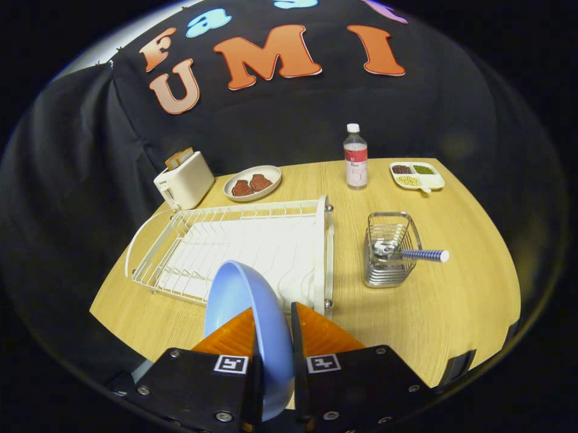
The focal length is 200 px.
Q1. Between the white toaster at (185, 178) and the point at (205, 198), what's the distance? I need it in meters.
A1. ~0.127 m

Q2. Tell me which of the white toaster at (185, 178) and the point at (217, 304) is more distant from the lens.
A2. the white toaster at (185, 178)

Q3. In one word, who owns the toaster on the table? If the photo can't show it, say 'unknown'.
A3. Unknown

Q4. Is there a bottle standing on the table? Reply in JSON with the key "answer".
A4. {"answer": "yes"}

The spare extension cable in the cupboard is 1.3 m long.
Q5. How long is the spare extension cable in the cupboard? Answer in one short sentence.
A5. The spare extension cable is 1.3 m long.

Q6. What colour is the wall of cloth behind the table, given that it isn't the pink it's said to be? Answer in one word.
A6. Black

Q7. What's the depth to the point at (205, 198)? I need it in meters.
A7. ~0.644 m

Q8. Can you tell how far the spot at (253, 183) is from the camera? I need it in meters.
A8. ~0.613 m

